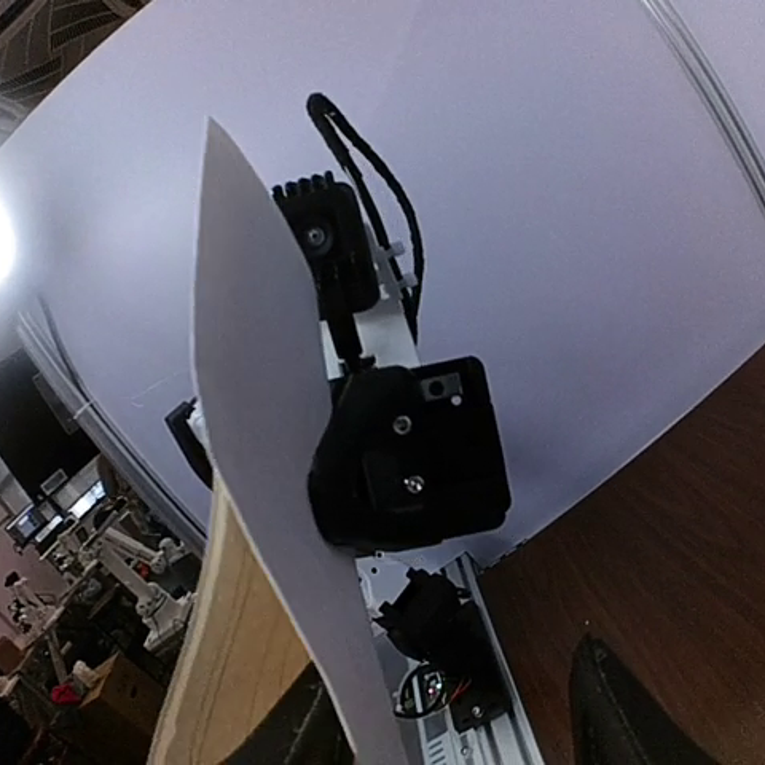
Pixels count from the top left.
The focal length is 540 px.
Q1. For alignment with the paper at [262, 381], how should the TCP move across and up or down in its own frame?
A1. 4.1cm to the left and 4.4cm up

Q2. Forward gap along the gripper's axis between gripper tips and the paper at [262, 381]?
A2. 3.4cm

